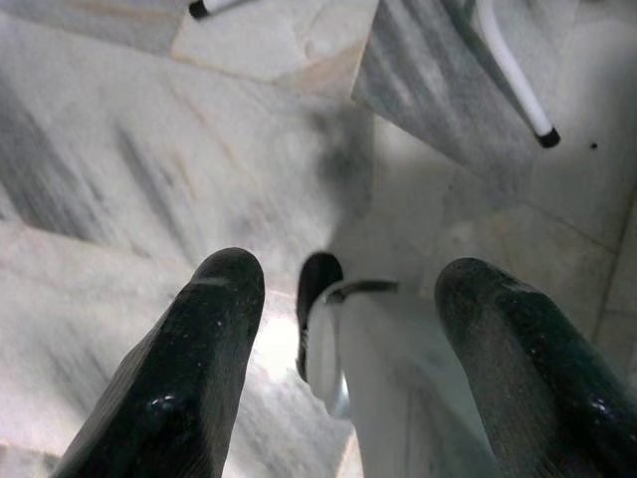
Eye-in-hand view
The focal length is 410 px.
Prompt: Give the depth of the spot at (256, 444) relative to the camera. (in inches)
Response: 24 in

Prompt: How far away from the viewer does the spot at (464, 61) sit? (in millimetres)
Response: 649 mm

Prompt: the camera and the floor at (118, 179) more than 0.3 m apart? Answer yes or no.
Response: yes

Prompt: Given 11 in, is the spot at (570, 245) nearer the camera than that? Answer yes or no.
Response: no

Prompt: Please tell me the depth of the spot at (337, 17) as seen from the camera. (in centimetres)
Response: 64 cm

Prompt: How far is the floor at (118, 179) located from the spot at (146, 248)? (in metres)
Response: 0.12 m

